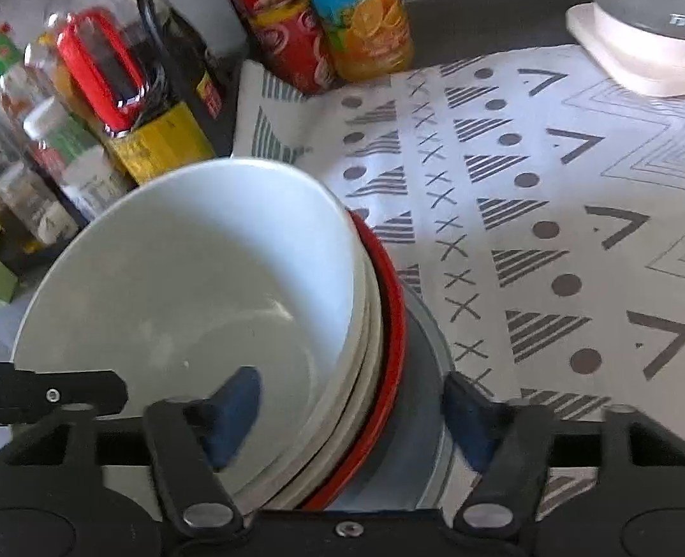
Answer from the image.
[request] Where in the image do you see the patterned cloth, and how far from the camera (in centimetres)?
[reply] x=590, y=225, 27.9 cm
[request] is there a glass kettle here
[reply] no
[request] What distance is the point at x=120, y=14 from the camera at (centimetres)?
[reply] ~28.8 cm
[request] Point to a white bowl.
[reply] x=195, y=303
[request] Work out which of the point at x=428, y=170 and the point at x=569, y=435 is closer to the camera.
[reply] the point at x=569, y=435
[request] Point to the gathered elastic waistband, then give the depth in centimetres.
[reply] I can't see the gathered elastic waistband here.
